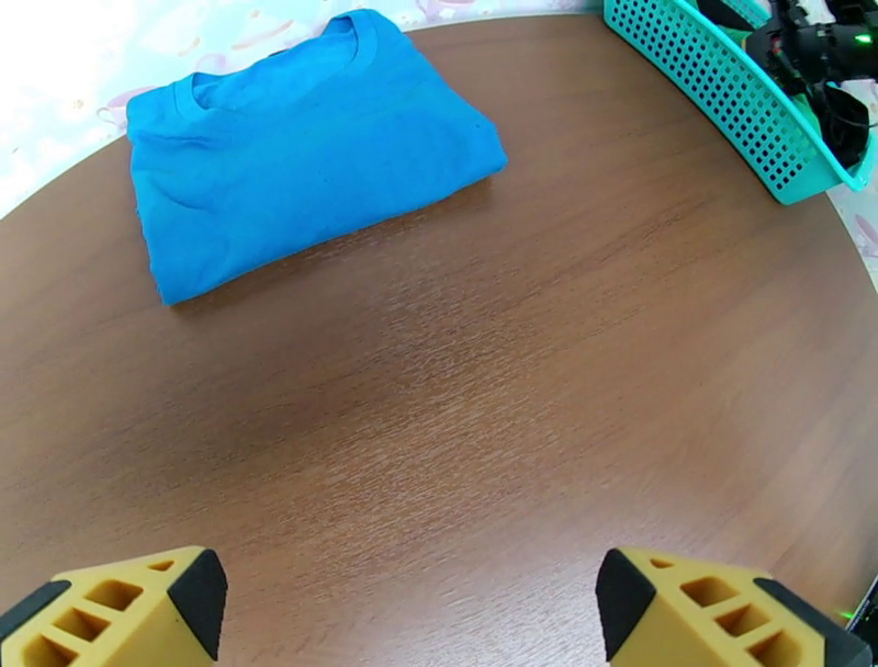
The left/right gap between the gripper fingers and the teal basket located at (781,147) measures 318mm right.
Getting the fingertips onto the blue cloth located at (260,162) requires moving 98mm left, 67mm up and 218mm forward.
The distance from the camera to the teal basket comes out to 273mm.
